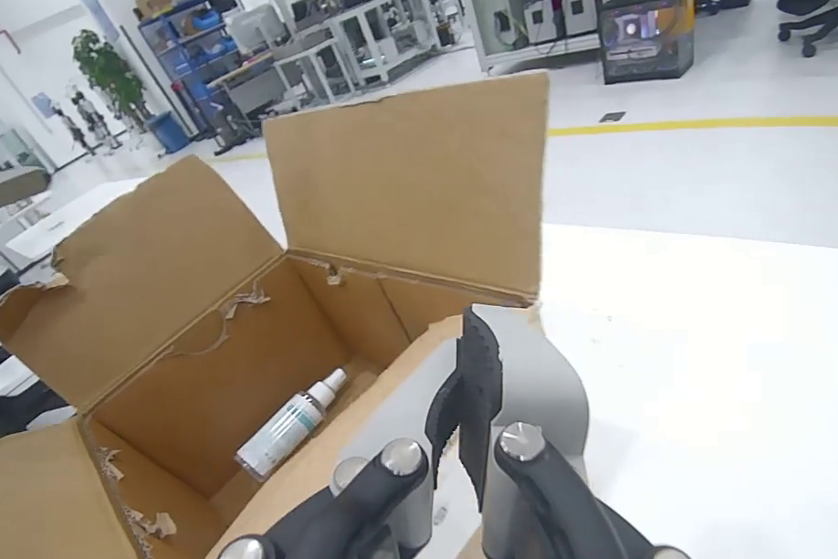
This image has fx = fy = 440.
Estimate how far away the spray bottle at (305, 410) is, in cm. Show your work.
True span ≈ 13.4 cm
Endpoints: (247, 469), (344, 372)
Span in the image = sqrt((344 - 247)^2 + (469 - 372)^2) = 137 px
Distance from the camera = focal length * true span / span in the image = 440 * 13.4 / 137 = 43.0 cm
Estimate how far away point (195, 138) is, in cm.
564.7
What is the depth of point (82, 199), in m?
2.032
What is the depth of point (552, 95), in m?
2.831
